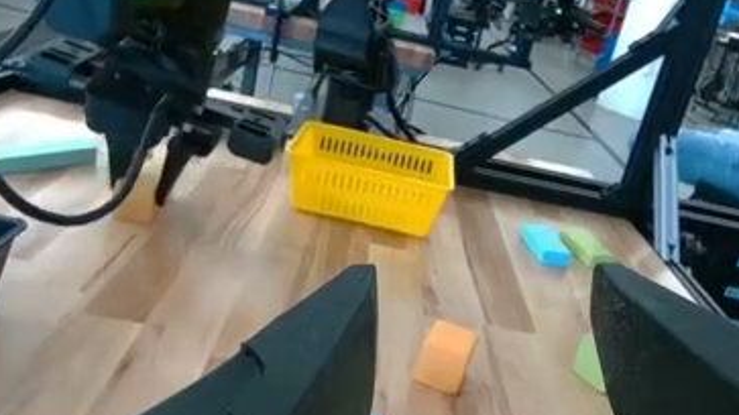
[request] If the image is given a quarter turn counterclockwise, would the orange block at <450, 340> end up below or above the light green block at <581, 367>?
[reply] Below
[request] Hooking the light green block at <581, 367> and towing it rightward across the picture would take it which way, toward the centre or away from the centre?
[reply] Away from the centre
